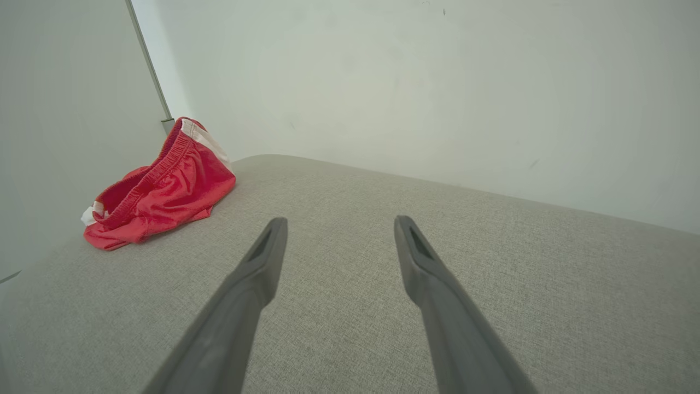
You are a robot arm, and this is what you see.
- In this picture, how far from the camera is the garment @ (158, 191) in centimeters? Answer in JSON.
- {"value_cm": 34.5}
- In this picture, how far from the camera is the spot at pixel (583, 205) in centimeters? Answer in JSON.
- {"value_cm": 45.5}
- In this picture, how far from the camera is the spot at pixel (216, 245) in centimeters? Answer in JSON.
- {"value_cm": 30.9}
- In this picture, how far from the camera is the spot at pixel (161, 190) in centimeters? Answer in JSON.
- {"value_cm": 34.6}
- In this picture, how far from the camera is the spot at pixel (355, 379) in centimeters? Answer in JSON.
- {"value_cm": 17.4}
